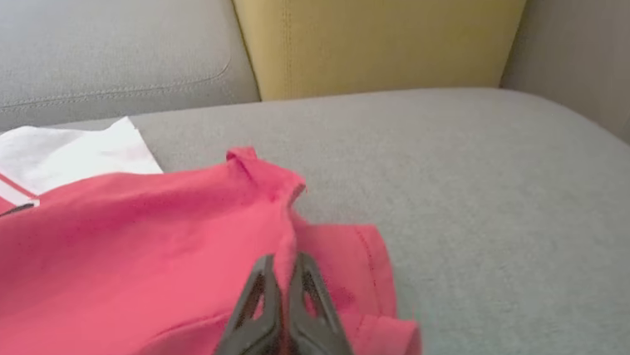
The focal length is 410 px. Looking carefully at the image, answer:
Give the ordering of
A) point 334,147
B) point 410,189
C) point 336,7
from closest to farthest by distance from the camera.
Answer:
point 410,189, point 334,147, point 336,7

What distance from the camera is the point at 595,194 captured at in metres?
0.28

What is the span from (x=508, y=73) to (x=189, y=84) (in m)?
0.41

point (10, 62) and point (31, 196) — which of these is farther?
point (10, 62)

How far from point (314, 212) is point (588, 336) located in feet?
0.49

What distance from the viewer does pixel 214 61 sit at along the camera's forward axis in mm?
572

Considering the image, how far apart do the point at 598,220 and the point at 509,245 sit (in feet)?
0.23

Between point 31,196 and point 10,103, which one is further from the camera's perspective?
point 10,103

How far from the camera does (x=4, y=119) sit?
47.8 cm

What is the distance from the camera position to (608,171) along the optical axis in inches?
12.13

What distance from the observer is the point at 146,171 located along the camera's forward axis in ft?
0.86

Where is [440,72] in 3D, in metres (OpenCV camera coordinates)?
(0.149, -0.124, 0.528)

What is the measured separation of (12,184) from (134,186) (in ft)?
0.38

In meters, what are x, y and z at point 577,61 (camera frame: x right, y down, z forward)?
(0.281, -0.123, 0.480)

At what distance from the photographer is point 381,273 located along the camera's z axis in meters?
0.18

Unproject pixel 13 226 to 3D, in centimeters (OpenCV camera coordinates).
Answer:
(-12.8, 2.0, 16.2)

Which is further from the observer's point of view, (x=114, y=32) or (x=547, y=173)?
(x=114, y=32)

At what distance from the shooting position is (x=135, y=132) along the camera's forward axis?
287mm

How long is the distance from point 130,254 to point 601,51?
19.38 inches

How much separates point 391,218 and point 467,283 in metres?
0.06

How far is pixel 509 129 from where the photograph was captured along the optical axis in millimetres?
355

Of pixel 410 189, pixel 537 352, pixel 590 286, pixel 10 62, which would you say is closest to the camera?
pixel 537 352

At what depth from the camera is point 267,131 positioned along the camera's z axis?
13.25 inches
